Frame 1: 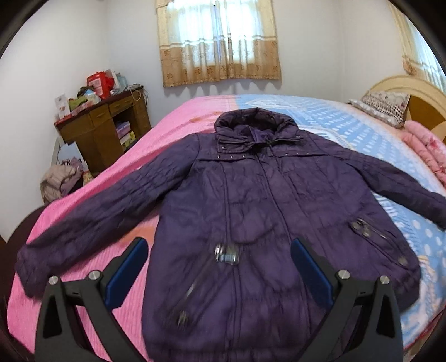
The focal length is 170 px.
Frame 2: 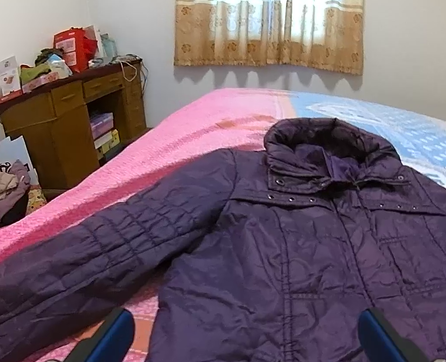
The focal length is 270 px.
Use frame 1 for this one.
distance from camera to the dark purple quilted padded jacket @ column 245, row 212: 9.3 inches.
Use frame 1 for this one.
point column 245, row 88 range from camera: 70.6 inches.
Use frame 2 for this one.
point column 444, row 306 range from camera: 6.2 inches.
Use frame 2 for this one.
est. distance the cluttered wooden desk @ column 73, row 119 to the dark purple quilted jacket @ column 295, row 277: 60.8 inches.
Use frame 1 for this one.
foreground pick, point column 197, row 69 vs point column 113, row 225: Point column 113, row 225.
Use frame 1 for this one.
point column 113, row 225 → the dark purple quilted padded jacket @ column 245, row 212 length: 7.8 inches.
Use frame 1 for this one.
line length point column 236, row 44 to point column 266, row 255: 83.9 inches.
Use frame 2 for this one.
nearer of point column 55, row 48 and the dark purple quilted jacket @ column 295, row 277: The dark purple quilted jacket @ column 295, row 277.
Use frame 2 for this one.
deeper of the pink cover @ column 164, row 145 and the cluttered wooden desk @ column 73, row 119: The cluttered wooden desk.
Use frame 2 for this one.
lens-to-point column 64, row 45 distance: 60.9 inches.
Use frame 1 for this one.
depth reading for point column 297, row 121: 23.7 inches.
